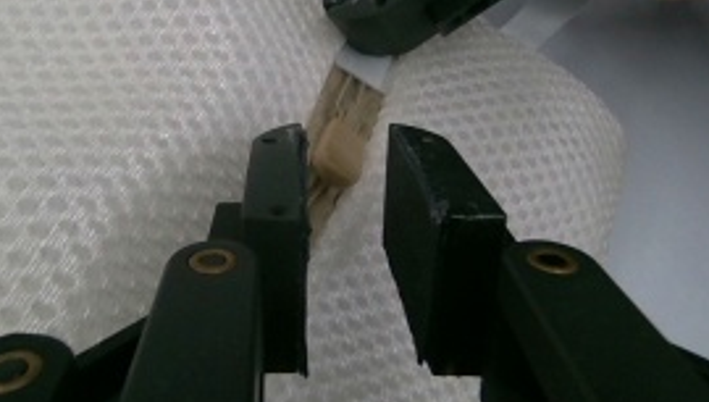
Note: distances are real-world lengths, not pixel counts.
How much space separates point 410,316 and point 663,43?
0.156 m

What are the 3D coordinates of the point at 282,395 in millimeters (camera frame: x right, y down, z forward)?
(-14, 36, 108)

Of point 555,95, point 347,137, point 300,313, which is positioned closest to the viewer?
point 300,313

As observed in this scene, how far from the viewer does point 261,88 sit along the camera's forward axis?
12.3 cm

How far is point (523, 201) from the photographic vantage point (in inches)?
5.36

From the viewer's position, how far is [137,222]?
106mm

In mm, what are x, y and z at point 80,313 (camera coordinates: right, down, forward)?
(-48, 20, 96)

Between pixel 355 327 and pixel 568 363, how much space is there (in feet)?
0.209

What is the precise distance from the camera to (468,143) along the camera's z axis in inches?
5.40

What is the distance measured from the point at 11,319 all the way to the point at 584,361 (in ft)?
0.286

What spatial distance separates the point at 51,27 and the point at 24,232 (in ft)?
0.140

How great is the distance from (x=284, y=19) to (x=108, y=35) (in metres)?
0.040

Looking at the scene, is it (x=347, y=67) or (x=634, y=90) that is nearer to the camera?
(x=347, y=67)

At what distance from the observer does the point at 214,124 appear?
116mm

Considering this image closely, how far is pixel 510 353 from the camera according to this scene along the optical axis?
73 millimetres

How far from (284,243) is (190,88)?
0.191ft

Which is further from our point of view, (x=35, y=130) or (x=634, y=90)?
(x=634, y=90)

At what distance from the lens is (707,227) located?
0.588 ft

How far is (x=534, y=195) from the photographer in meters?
0.139

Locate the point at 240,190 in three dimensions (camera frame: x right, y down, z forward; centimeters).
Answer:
(-2.4, -0.2, 11.7)

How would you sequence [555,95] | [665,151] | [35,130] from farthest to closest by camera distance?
1. [665,151]
2. [555,95]
3. [35,130]

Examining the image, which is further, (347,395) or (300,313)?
(347,395)

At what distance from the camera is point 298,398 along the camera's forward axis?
4.32 inches
